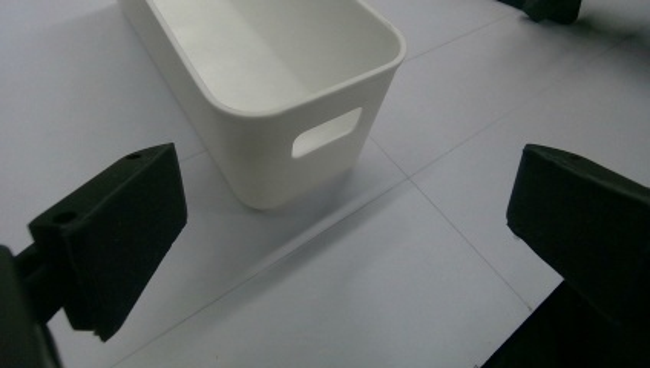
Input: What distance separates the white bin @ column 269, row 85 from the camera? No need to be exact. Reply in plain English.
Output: Close to 26cm.
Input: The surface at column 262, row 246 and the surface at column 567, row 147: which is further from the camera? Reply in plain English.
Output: It would be the surface at column 567, row 147.
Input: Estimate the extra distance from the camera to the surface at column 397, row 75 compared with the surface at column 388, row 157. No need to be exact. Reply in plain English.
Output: 5cm behind.
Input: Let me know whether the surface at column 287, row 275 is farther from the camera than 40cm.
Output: no
